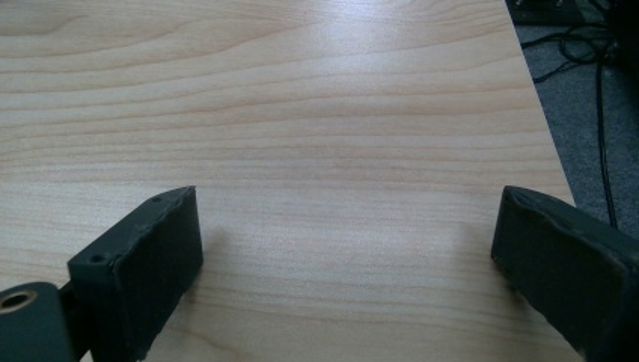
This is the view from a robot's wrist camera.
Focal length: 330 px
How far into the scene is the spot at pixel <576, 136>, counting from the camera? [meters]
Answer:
0.975 meters
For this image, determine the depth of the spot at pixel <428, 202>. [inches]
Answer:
4.3 inches
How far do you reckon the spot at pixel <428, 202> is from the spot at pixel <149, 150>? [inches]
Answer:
4.0 inches
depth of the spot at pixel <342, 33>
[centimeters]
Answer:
14.8 centimeters
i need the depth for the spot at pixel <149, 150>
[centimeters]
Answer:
11.9 centimeters
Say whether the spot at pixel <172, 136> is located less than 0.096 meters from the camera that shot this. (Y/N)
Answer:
N
